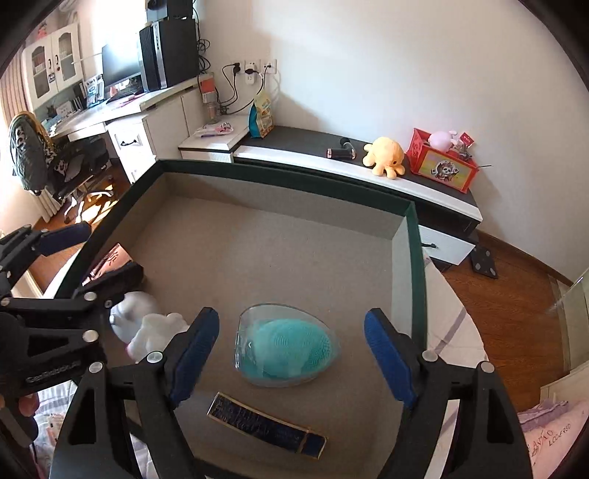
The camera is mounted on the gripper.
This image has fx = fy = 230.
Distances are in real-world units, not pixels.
Find the distance between pixel 314,386 and pixel 302,149. A rough figure will do.
=> 0.98 m
I'd like to know the distance between pixel 288,97 and pixel 274,265. A rough figure will do.
=> 1.11 m
How far does the camera sit from pixel 354,237? A rough figure will do.
=> 0.23 m
At what distance from the camera does pixel 274,265 appear? A rough figure will do.
=> 0.20 m
